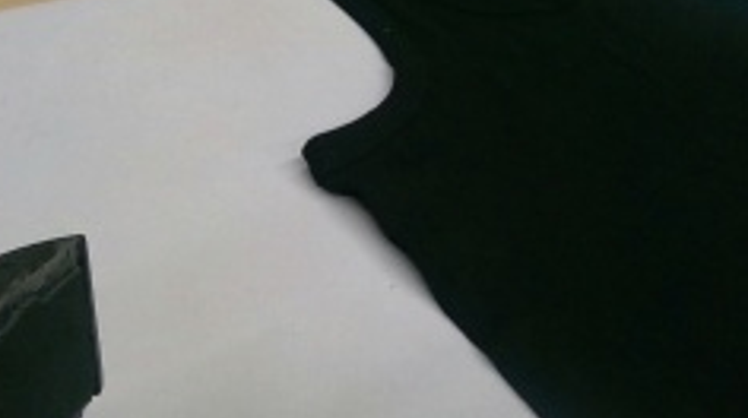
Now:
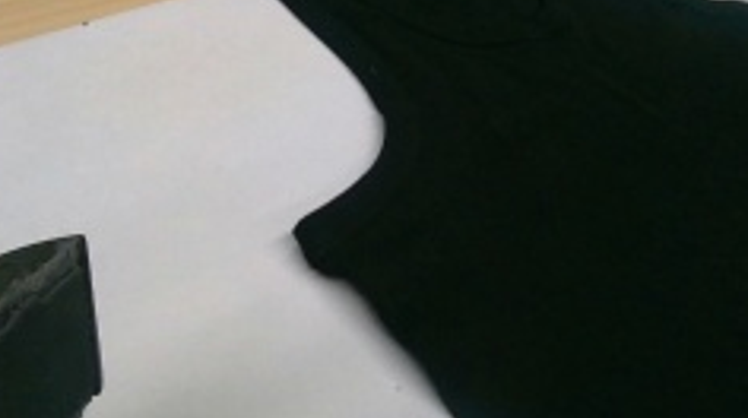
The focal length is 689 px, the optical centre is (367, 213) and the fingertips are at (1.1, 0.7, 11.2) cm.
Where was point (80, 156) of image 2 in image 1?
[111, 90]
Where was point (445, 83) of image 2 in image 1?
[454, 43]
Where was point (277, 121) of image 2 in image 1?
[294, 68]
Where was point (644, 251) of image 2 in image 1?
[639, 185]
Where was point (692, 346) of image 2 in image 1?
[680, 265]
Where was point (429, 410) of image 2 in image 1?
[423, 305]
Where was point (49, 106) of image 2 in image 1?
[85, 49]
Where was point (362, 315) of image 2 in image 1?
[365, 225]
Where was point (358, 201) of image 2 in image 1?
[365, 131]
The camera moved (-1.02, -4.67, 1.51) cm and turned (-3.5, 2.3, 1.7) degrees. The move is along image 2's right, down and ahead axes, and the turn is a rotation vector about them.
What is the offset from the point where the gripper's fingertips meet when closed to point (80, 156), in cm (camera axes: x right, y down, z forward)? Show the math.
In image 1: (111, 90)
Lens distortion: small
With the camera's turn undone = (111, 90) rotated by (3.5, -2.3, -1.7) degrees = (71, 52)
Disparity in y = 52 - 156 = -104 px
Pixels from centre = 52 - 213 = -161 px
Depth = (focal length * move down - pixels from centre * move ahead) / disparity = (689 * (-4.67) - (-161) * 1.51) / (-104) = (-3217.63 - (-243.11)) / (-104) = -2974.52 / (-104) = 28.6 cm
Right of the camera = (x - centre x) * depth / focal length = (80 - 367) * 28.6 / 689 = -11.9 cm
Down from the camera = (y - centre y) * depth / focal length = (156 - 213) * 28.6 / 689 = -2.4 cm
From the fingertips = (right, down, depth) - fingertips = (-11.9, -2.4, 28.6) - (1.1, 0.7, 11.2) = (-13.0, -3.1, 17.4) cm
Would the fingertips close on that exact spot? no
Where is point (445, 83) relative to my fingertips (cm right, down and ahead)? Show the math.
In image 1: (454, 43)
Lens distortion: small
With the camera's turn undone = (454, 43) rotated by (3.5, -2.3, -1.7) degrees = (422, -4)
Disparity in y = -4 - 83 = -87 px
Pixels from centre = -4 - 213 = -217 px
Depth = (focal length * move down - pixels from centre * move ahead) / disparity = (689 * (-4.67) - (-217) * 1.51) / (-87) = (-3217.63 - (-327.67)) / (-87) = -2889.96 / (-87) = 33.2 cm
Right of the camera = (x - centre x) * depth / focal length = (445 - 367) * 33.2 / 689 = 3.8 cm
Down from the camera = (y - centre y) * depth / focal length = (83 - 213) * 33.2 / 689 = -6.3 cm
From the fingertips = (right, down, depth) - fingertips = (3.8, -6.3, 33.2) - (1.1, 0.7, 11.2) = (2.7, -7.0, 22.0) cm
Would the fingertips close on that exact spot? no
